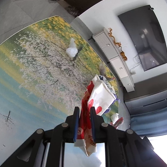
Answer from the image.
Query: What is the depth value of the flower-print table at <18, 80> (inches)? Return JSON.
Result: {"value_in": 5.3}
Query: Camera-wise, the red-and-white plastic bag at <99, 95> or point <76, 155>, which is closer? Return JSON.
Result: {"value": "red-and-white plastic bag at <99, 95>"}
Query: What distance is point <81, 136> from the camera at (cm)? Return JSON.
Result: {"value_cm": 9.2}
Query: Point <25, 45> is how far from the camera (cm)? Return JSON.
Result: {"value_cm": 15.9}
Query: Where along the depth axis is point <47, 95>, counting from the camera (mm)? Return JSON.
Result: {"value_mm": 178}
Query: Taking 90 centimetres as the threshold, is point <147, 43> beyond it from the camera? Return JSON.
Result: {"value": true}
